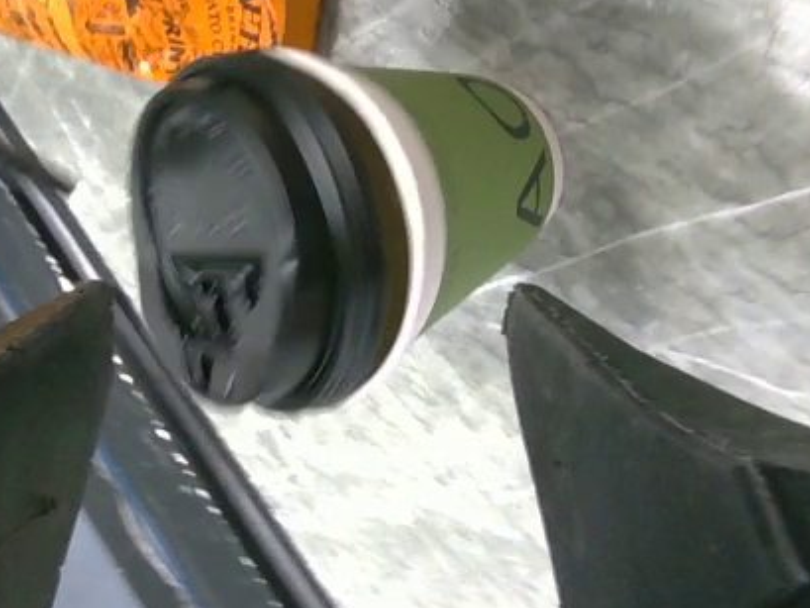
**Question:** Which way is the cup at pixel 325,206 from the fingertips, left or right, and how far? In millimeters, please. Roughly is fine.
**Answer:** right: 3 millimeters

**Question:** Would moving the gripper 50 millimeters in its pointing direction leave it still before the lid?
**Answer:** no

**Question:** gripper has to go left to reach the lid?
**Answer:** yes

**Question:** With 30 millimeters more along my pointing direction, would I still be short of the cup at pixel 325,206?
**Answer:** no

